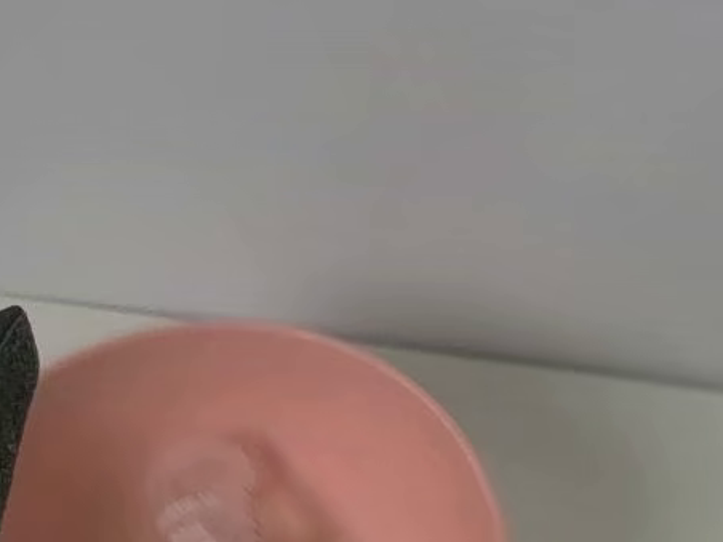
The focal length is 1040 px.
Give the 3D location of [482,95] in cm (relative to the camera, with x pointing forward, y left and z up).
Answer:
(30.9, -3.5, 5.1)

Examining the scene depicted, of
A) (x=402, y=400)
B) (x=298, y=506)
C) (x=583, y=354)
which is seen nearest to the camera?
(x=402, y=400)

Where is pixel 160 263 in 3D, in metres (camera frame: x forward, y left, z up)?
(0.382, 0.074, 0.002)

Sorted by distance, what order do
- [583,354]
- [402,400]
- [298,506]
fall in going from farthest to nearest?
1. [583,354]
2. [298,506]
3. [402,400]

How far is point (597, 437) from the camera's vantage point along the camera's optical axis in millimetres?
363

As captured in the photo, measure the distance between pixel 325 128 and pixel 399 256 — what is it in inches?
2.26

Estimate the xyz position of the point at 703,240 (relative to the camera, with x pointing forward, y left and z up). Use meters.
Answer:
(0.333, -0.109, 0.009)

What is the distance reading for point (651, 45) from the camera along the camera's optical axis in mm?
288

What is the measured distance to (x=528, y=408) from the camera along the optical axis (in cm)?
37.3

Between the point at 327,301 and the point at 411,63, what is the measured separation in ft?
0.36

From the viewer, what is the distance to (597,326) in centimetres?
36.9

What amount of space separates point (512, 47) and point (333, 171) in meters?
0.07

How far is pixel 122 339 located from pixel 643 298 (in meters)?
0.18

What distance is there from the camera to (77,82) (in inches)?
12.87

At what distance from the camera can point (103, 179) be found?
1.169 ft

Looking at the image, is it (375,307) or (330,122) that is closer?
(330,122)

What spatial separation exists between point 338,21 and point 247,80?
0.04 metres

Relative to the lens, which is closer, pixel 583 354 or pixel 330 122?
pixel 330 122

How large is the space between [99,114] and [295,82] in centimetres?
6.7

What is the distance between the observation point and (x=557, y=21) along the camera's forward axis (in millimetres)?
288

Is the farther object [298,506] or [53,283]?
[53,283]

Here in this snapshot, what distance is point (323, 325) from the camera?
0.39 metres

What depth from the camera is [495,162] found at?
1.067ft
